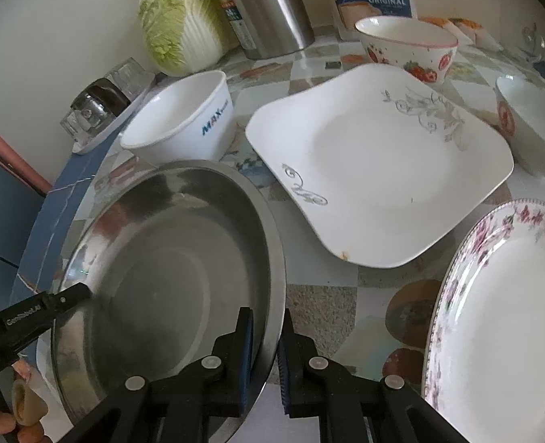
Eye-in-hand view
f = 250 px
Depth comparison of the surface at (219, 407) and the surface at (87, 262): the farther is the surface at (87, 262).
The range from the camera to the surface at (292, 42) is 31.8 cm.
Seen from the camera, the surface at (224, 138) lies at a depth of 22.2 cm.
The distance from the camera to the surface at (206, 288) comes out to 16.0 cm.
